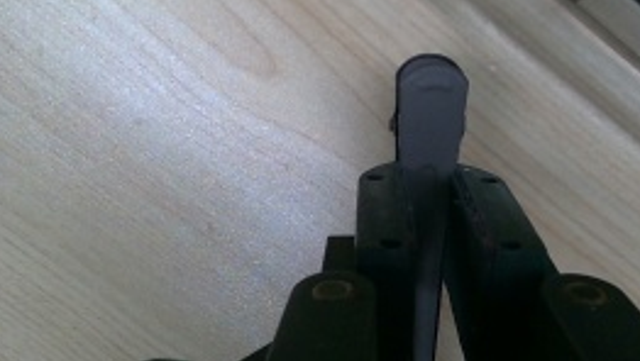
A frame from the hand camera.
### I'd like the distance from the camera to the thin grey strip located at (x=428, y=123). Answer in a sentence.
Relative to the camera, the thin grey strip located at (x=428, y=123) sits at a depth of 89 mm.

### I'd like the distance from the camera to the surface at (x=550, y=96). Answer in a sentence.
Relative to the camera, the surface at (x=550, y=96) sits at a depth of 114 mm.

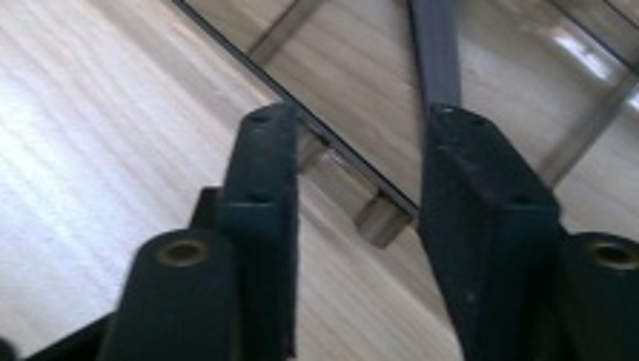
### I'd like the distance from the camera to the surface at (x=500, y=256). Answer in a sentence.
Relative to the camera, the surface at (x=500, y=256) sits at a depth of 75 mm.

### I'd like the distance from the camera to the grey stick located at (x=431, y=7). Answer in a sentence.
Relative to the camera, the grey stick located at (x=431, y=7) sits at a depth of 154 mm.

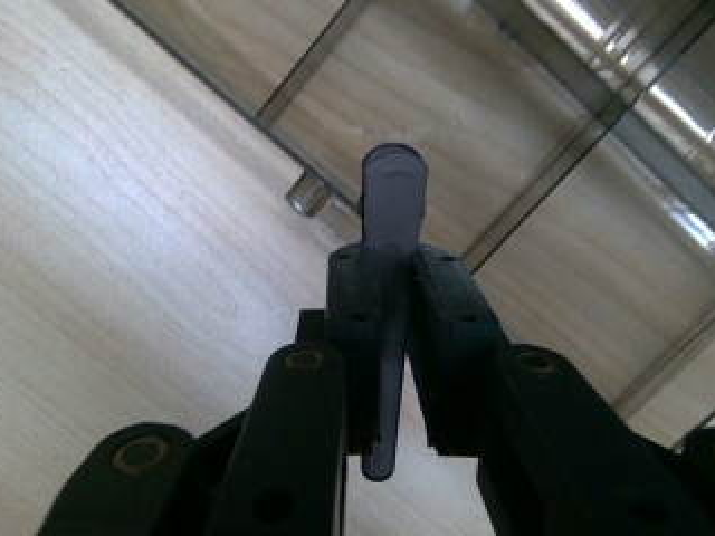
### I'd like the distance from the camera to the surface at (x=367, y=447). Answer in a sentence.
Relative to the camera, the surface at (x=367, y=447) sits at a depth of 80 mm.

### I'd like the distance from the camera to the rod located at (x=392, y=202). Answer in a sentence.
Relative to the camera, the rod located at (x=392, y=202) sits at a depth of 89 mm.

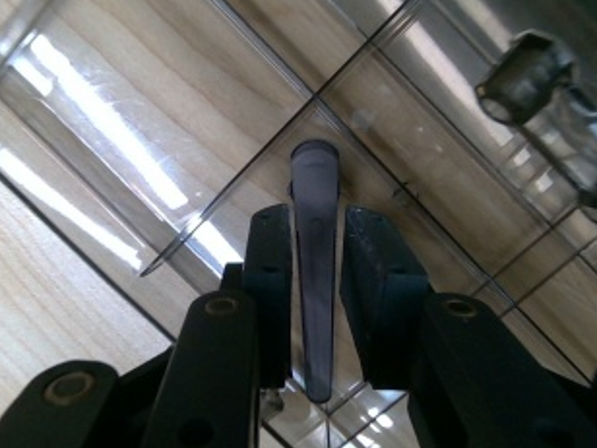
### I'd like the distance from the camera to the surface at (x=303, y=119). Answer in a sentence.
Relative to the camera, the surface at (x=303, y=119) sits at a depth of 120 mm.

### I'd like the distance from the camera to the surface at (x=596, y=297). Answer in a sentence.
Relative to the camera, the surface at (x=596, y=297) sits at a depth of 127 mm.

